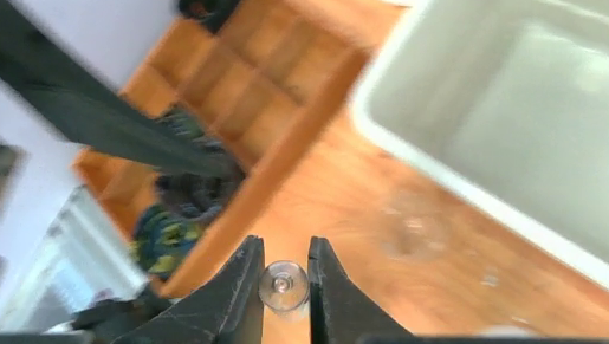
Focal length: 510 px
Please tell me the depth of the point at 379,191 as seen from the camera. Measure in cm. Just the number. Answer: 52.6
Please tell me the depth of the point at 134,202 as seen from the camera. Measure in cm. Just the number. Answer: 63.9
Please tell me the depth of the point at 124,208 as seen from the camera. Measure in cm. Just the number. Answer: 64.0
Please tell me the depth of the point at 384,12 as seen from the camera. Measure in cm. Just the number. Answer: 57.9
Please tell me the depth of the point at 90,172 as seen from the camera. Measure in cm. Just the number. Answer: 68.6
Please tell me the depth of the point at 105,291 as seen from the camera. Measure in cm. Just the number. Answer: 66.4
